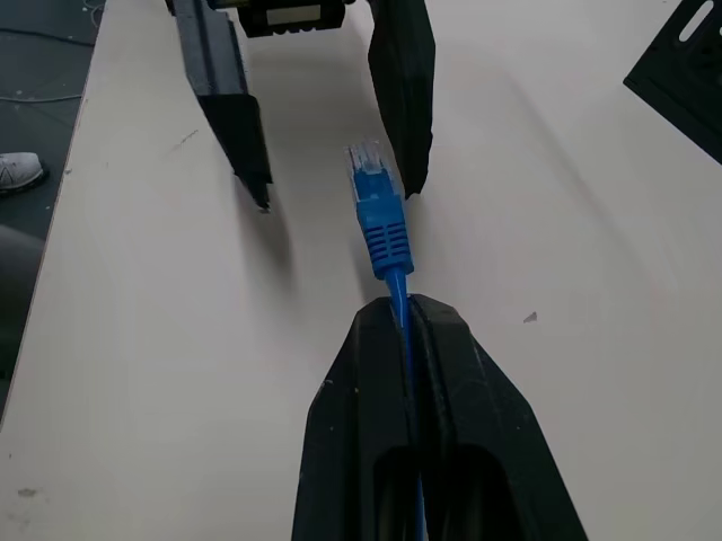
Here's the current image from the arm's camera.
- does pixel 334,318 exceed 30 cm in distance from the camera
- No
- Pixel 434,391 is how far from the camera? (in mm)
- 66 mm
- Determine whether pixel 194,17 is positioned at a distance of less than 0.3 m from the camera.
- Yes
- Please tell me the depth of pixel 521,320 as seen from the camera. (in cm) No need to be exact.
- 15 cm
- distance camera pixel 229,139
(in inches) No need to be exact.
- 5 in
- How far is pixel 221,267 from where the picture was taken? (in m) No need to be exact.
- 0.15 m
